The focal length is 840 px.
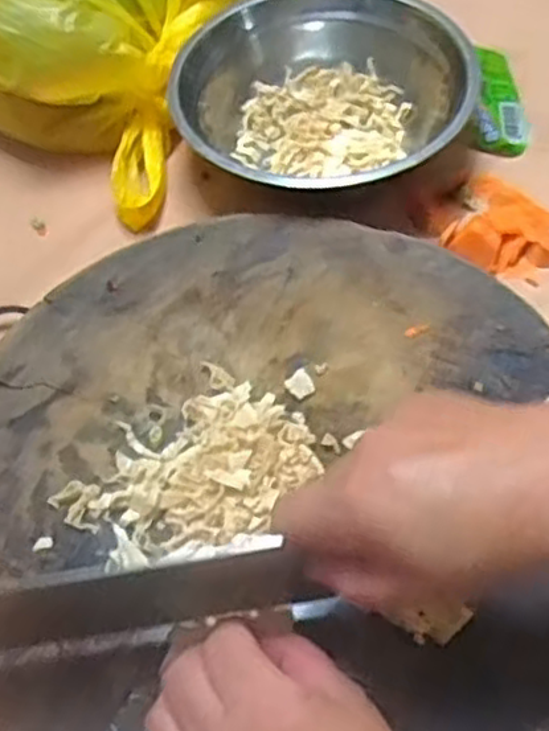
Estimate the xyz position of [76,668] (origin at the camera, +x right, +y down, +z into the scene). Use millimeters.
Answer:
(-94, 143, 397)

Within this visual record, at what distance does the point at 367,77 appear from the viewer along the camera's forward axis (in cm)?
64.7

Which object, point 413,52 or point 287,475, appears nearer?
point 287,475

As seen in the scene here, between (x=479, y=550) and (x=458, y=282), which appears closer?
(x=479, y=550)

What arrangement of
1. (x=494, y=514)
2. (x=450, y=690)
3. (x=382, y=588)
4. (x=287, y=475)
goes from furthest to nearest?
(x=287, y=475), (x=450, y=690), (x=382, y=588), (x=494, y=514)

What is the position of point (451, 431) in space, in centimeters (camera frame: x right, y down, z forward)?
(6.5, 2.4, 30.9)

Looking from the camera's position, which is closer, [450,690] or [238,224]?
[450,690]

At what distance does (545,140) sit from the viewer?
0.612m

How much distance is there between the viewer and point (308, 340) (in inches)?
19.23

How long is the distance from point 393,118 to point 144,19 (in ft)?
0.669

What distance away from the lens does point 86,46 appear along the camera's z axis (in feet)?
1.867

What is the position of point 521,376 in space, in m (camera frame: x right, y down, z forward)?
(0.137, 0.006, 0.463)

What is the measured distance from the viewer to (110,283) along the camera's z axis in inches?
20.60

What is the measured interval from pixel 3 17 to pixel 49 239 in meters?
0.153

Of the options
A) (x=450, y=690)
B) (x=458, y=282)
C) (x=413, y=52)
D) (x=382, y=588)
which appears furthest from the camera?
(x=413, y=52)

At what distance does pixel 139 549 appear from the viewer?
428 millimetres

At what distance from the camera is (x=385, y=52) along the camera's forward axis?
634 mm

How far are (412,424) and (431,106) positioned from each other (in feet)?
1.296

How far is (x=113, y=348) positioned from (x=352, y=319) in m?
0.144

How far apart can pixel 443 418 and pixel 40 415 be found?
0.832 feet

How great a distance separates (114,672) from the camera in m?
0.394

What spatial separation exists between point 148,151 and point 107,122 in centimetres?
5.1

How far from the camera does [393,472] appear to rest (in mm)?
301
